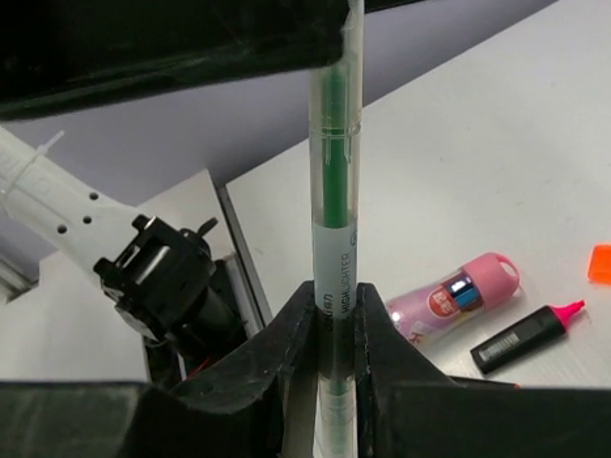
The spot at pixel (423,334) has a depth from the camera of 16 inches.
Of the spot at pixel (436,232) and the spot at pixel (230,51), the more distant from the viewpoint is the spot at pixel (436,232).
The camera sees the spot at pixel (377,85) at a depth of 29 inches.
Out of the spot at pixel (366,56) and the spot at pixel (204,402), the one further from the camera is the spot at pixel (366,56).
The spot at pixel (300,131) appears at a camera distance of 30 inches.
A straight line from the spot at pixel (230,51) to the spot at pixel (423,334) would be 14 inches long.
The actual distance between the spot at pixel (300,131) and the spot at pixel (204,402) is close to 28 inches.
